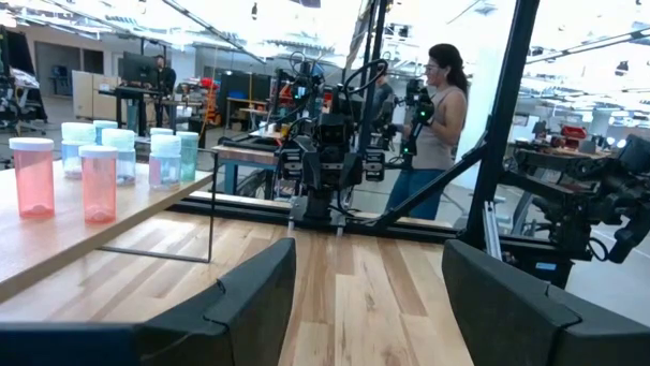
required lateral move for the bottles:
left
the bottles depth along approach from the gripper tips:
17.3 centimeters
